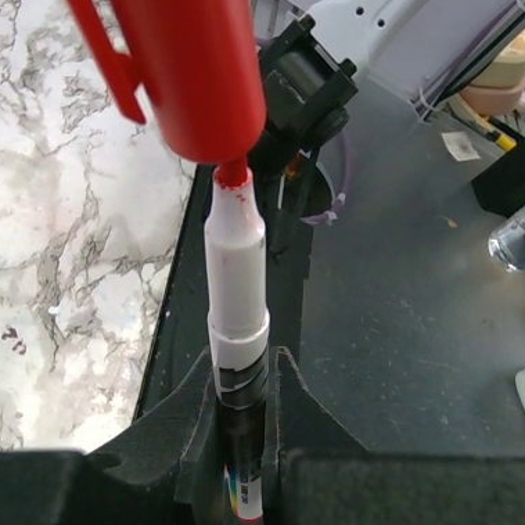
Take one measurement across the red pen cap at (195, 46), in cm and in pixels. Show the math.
True size ~ 1.4 cm
Opposite edges: (99, 62), (252, 38)
Size in pixels = sqrt((252 - 99)**2 + (62 - 38)**2) = 155 px
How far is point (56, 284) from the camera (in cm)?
38.4
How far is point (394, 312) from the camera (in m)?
0.56
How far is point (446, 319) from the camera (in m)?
0.60
